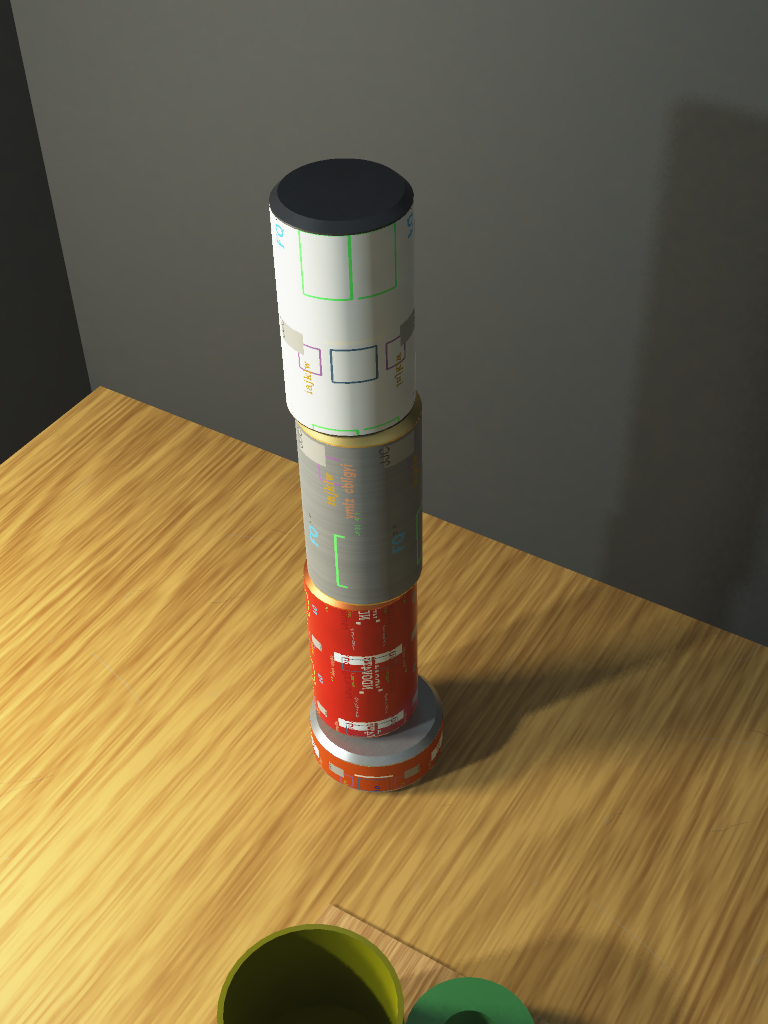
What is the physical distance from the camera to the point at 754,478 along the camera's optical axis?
2.794 ft

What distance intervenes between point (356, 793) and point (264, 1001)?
0.546ft

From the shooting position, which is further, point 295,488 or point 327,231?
point 295,488

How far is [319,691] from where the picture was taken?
0.825 metres

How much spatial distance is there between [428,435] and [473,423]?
45 millimetres

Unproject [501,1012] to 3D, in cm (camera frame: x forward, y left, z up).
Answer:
(71.5, -6.3, -26.6)

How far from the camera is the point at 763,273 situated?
2.501ft

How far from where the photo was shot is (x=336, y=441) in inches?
26.45

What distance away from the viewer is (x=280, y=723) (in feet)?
2.924

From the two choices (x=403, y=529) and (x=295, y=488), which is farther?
(x=295, y=488)

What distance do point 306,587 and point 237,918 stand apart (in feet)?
0.651

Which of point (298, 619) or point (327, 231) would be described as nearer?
point (327, 231)

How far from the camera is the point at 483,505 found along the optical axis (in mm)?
1002

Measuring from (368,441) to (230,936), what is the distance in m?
0.310

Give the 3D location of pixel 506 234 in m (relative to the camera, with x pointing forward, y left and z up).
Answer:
(0.843, -0.077, 0.174)

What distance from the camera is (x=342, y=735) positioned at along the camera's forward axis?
838 millimetres

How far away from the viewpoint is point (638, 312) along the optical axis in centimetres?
82.4
